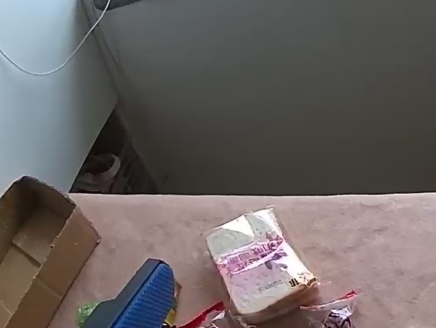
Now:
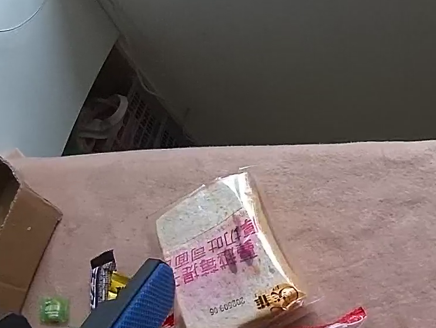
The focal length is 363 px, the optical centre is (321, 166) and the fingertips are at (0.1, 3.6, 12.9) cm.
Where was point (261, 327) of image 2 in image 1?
[289, 303]
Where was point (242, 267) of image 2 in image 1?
[275, 265]
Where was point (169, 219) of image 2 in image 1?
[217, 237]
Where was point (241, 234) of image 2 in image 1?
[274, 244]
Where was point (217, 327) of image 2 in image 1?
[258, 304]
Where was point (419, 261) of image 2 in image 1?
[386, 264]
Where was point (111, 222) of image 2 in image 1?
[152, 244]
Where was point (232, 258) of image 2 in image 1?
[267, 260]
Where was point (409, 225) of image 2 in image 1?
[378, 243]
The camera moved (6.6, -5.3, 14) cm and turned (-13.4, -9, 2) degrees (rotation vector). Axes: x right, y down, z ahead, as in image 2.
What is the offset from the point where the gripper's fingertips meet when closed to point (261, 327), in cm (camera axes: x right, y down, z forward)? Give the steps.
In image 1: (289, 303)
Lens distortion: significant, but it mostly cancels in the depth
Without the rotation = (289, 303) rotated by (13.4, 9, -2) degrees = (350, 212)
Parallax in y = 212 - 327 = -115 px
Pixels from centre = 212 - 166 = 46 px
Depth = (focal length * move down - pixels from centre * move ahead) / parallax = (363 * (-5.3) - 46 * 14) / (-115) = (-1923.9 - 644) / (-115) = -2567.9 / (-115) = 22.3 cm
Right of the camera ~ -4.0 cm
Down from the camera ~ 10.7 cm
From the fingertips = (right, down, depth) - fingertips = (-4.0, 10.7, 22.3) - (0.1, 3.6, 12.9) = (-4.1, 7.1, 9.4) cm
Would closing now pinch that exact spot? no
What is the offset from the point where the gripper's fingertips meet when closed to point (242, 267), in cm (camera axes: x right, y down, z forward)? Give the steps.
In image 1: (275, 265)
Lens distortion: small
Without the rotation = (275, 265) rotated by (13.4, 9, -2) degrees = (335, 178)
Parallax in x = 335 - 242 = 93 px
Pixels from centre = 335 - 321 = 14 px
Depth = (focal length * move right - pixels from centre * move ahead) / parallax = (363 * 6.6 - 14 * 14) / 93 = (2395.8 - 196) / 93 = 2199.8 / 93 = 23.7 cm
Right of the camera ~ -5.4 cm
Down from the camera ~ 6.9 cm
From the fingertips = (right, down, depth) - fingertips = (-5.4, 6.9, 23.7) - (0.1, 3.6, 12.9) = (-5.5, 3.3, 10.8) cm
Would closing now pinch that exact spot? no
